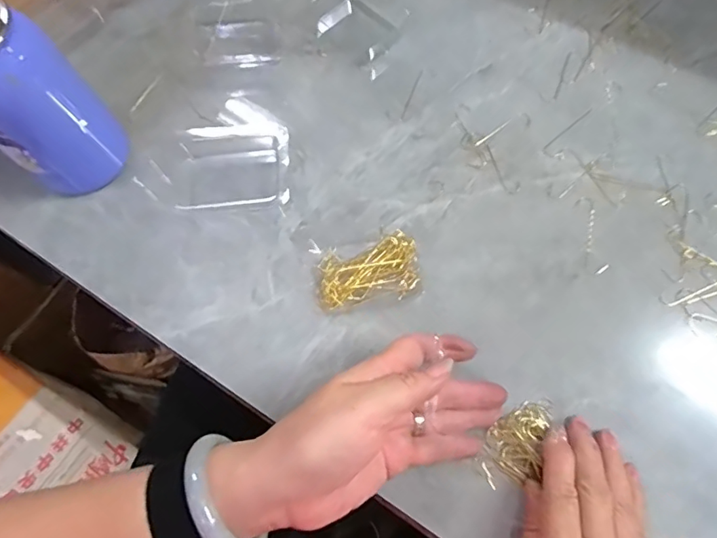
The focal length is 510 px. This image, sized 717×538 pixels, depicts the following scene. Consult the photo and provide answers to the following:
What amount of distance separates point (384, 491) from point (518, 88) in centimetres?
33.5

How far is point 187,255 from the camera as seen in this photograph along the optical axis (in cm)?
39.9

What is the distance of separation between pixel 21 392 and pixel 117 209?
39.1 centimetres

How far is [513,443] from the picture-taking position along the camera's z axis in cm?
32.0

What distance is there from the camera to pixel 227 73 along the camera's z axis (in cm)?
45.9

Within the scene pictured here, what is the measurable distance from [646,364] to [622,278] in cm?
6.2

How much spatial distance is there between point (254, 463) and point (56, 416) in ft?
1.670

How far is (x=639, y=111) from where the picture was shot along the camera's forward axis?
40.9cm

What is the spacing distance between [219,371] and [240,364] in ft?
0.048

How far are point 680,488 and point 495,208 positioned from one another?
0.223 meters

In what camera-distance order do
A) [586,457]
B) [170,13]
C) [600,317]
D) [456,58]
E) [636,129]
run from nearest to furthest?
[586,457] < [600,317] < [636,129] < [456,58] < [170,13]

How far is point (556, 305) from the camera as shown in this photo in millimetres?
356

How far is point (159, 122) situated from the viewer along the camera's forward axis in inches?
17.61

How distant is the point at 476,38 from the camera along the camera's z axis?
453mm

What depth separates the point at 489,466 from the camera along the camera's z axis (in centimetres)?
32.0

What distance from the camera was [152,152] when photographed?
0.435m

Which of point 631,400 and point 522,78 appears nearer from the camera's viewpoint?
point 631,400

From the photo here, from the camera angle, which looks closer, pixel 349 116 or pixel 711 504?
pixel 711 504

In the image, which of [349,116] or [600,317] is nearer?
[600,317]

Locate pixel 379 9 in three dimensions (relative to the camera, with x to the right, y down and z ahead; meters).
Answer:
(0.021, -0.237, 0.469)

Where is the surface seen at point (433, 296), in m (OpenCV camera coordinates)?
(0.055, 0.020, 0.364)

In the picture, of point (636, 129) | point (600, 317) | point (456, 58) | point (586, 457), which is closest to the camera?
point (586, 457)

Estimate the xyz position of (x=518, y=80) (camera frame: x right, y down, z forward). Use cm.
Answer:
(13.8, -16.1, 43.1)
